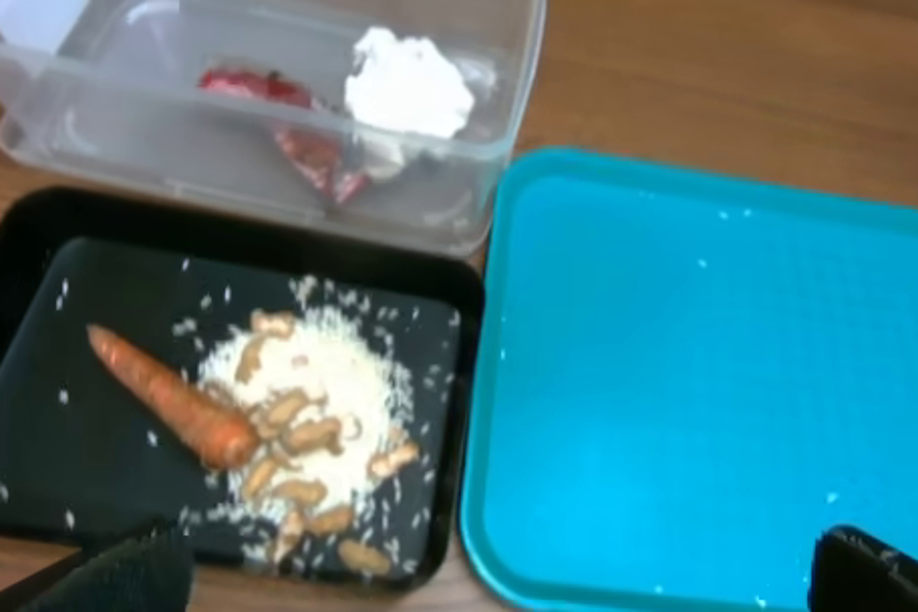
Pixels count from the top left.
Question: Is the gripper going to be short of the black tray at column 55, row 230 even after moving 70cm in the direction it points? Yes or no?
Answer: no

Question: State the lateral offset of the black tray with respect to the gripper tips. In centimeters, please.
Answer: left: 26.3cm

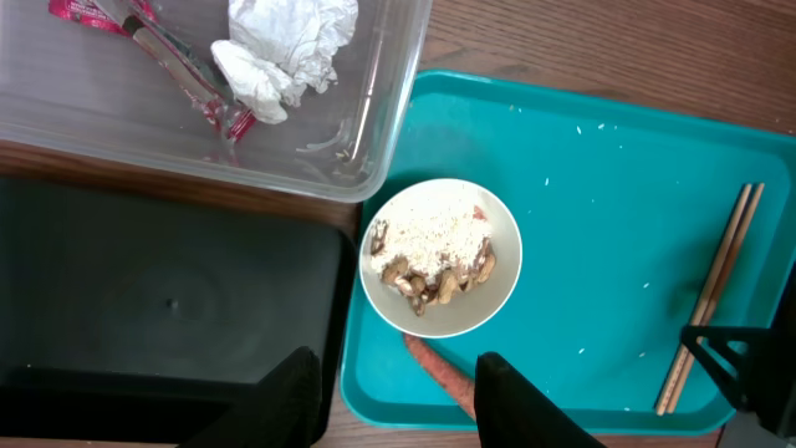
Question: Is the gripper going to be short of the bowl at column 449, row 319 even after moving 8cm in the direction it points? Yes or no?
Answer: yes

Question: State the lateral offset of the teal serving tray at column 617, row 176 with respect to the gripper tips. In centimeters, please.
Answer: right: 18.7cm

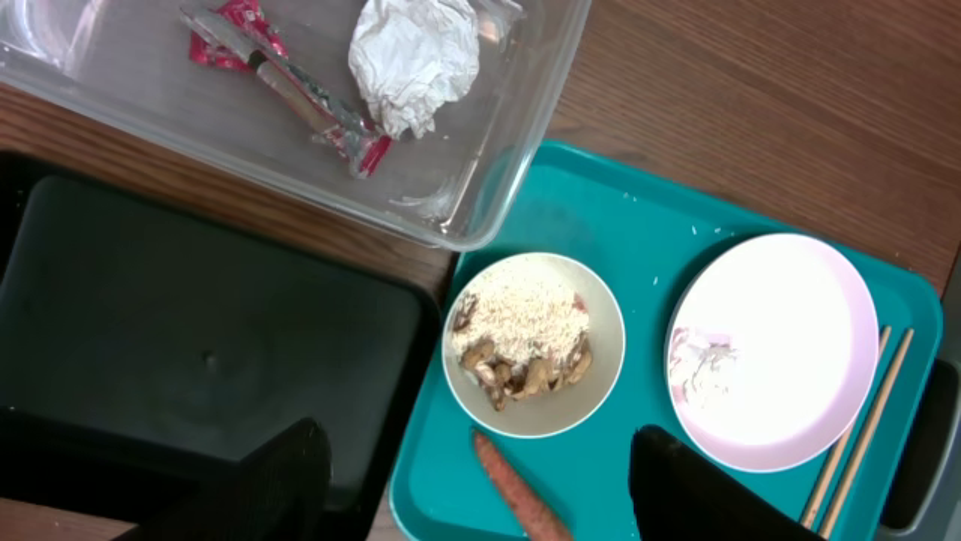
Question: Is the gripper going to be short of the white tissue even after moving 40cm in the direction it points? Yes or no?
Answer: no

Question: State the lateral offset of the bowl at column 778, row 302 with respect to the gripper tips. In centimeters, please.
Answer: right: 23.6cm

